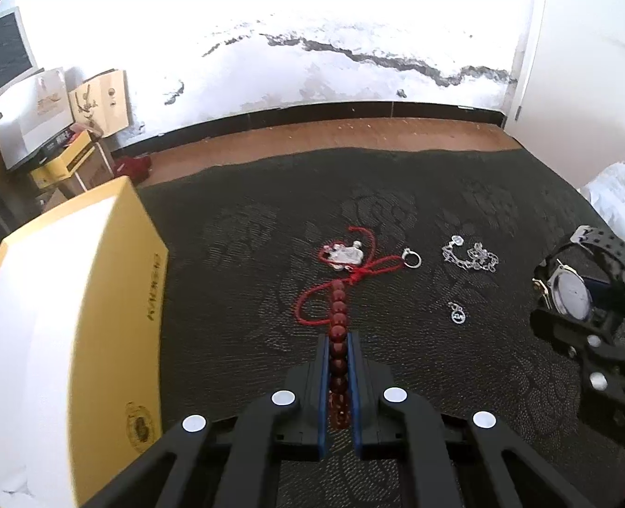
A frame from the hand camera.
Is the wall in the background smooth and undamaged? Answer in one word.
No

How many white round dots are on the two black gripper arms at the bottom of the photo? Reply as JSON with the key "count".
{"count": 4}

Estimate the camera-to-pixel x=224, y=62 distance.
1137 millimetres

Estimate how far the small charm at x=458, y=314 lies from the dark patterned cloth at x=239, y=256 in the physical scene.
220 millimetres

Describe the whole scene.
A black gripper reaches over a dark patterned surface, with a string of dark red beads on a red cord between its jaws. Small silver jewellery pieces lie nearby, with a yellow and white box on the left and a watch on the right. Behind them is a white wall with cracked, peeling paint, and more boxes are piled in the back left corner.

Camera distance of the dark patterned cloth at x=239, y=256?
289 millimetres

